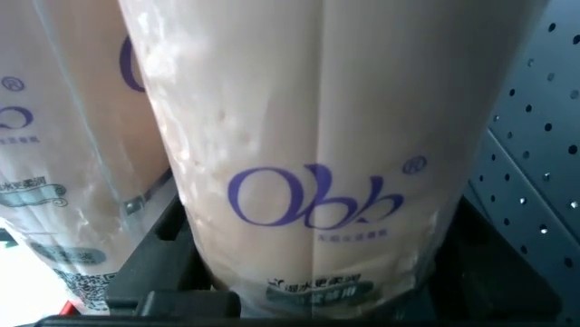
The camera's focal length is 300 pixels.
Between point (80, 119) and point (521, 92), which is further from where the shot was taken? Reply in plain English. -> Farther: point (521, 92)
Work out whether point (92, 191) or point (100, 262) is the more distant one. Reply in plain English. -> It's point (100, 262).
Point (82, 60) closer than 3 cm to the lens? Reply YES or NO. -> NO.
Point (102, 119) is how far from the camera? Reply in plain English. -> Looks like 8.1 cm.
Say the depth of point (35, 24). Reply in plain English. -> Around 6.3 cm.
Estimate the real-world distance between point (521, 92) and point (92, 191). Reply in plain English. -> approx 29.0 cm
